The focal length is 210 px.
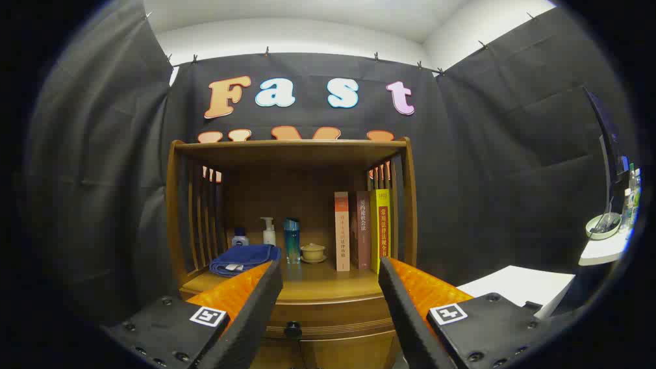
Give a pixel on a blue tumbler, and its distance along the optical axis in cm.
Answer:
[291,240], 72.3 cm

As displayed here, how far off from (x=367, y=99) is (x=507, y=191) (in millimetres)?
1115

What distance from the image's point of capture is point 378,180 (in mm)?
684

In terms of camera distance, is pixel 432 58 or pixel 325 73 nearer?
pixel 325 73

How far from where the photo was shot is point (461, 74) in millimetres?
1249

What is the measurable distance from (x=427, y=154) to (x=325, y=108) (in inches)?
28.86

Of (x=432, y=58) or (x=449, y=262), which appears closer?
(x=449, y=262)

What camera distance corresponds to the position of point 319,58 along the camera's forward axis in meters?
1.366

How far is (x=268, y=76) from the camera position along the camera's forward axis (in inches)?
49.79

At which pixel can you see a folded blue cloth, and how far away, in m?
(244, 259), 0.553 m

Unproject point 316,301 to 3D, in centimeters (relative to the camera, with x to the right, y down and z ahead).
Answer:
(-2.6, 30.4, 41.2)

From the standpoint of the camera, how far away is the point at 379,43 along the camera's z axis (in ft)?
6.730

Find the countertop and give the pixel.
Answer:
(323,284)

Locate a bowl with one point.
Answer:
(603, 226)

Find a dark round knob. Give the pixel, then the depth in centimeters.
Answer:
(293, 329), 35.8 centimeters

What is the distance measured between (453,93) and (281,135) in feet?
4.503

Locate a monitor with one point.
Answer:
[605, 131]

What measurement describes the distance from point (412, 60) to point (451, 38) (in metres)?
0.955

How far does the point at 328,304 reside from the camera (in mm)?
404

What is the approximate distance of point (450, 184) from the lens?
4.028 feet

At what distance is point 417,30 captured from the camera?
2085 mm

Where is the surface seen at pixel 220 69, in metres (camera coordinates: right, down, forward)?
(-0.826, -1.002, 1.241)
